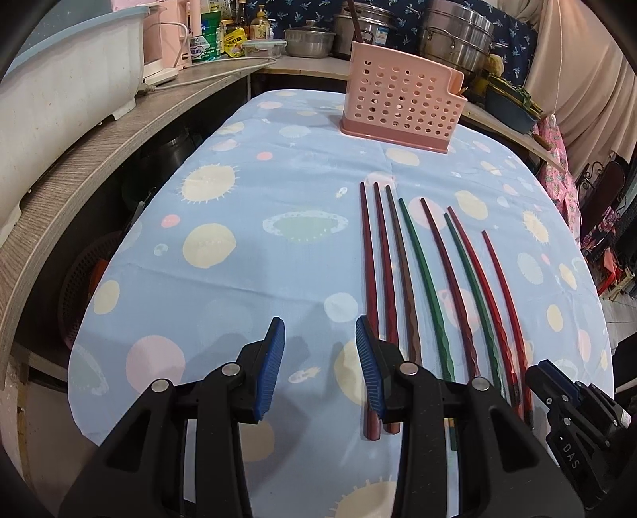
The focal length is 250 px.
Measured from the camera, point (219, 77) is 34 centimeters away.
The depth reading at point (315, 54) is 65 centimeters.
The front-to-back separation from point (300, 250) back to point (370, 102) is 9 centimeters.
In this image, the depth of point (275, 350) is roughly 10 centimeters.
